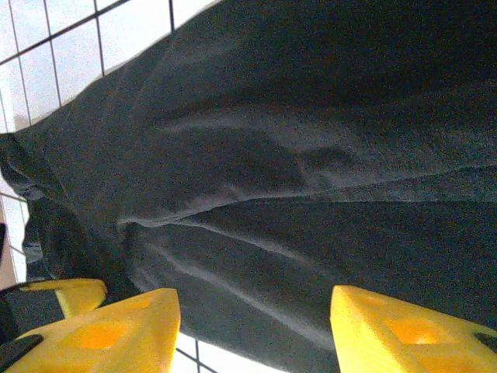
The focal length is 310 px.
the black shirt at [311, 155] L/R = right
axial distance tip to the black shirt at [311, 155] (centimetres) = 7.6
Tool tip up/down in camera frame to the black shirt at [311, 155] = up
